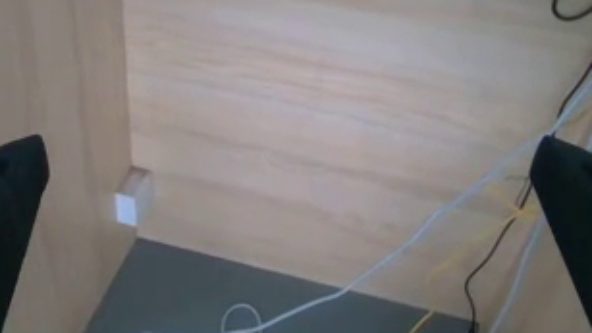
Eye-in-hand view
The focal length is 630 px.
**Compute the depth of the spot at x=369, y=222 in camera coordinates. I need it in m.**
1.275 metres.

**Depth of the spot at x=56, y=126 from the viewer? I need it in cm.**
89.7 centimetres.

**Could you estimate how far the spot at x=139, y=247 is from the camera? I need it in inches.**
55.0 inches.

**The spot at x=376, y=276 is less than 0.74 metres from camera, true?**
No.

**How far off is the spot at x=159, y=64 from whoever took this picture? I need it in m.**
1.112 metres.

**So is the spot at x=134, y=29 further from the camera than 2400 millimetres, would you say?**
No.

